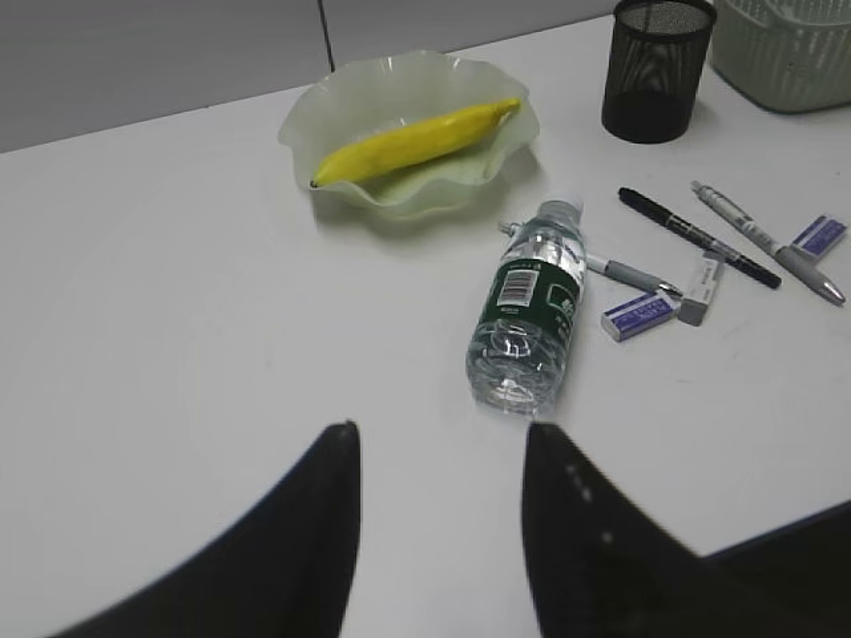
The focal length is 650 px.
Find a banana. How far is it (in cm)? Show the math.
Pixel: (423, 140)
Opposite edges: (314, 174), (512, 113)
Size in pixels = √((512 − 314)² + (174 − 113)²) = 207 px
Physical size ≈ 17.5 cm
Depth = focal length × physical size ÷ size in pixels = 650 × 17.5 ÷ 207 = 55.0 cm
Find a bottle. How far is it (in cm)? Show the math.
Pixel: (524, 331)
Opposite edges: (488, 294), (574, 313)
Size in pixels = √((574 − 488)² + (313 − 294)²) = 88 px
Physical size ≈ 5.4 cm
Depth = focal length × physical size ÷ size in pixels = 650 × 5.4 ÷ 88 = 39.9 cm
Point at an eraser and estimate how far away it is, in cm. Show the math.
Pixel: (642, 313)
Opposite edges: (605, 330), (670, 300)
Size in pixels = √((670 − 605)² + (330 − 300)²) = 72 px
Physical size ≈ 5.0 cm
Depth = focal length × physical size ÷ size in pixels = 650 × 5.0 ÷ 72 = 45.1 cm
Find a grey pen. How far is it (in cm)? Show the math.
Pixel: (785, 255)
Opposite edges: (693, 181), (843, 302)
Size in pixels = √((843 − 693)² + (302 − 181)²) = 193 px
Physical size ≈ 14.7 cm
Depth = focal length × physical size ÷ size in pixels = 650 × 14.7 ÷ 193 = 49.5 cm
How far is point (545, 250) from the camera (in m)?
0.424
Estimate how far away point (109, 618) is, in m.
0.063
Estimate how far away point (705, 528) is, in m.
0.352
